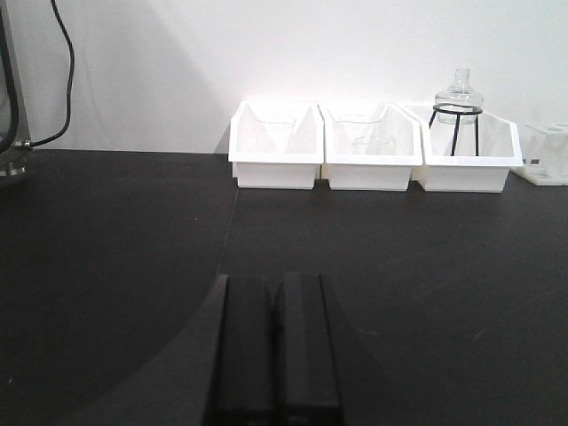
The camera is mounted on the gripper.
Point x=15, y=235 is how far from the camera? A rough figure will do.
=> I'd say 569mm.
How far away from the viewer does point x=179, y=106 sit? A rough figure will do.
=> Its depth is about 909mm.
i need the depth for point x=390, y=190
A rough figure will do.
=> Maybe 744mm.
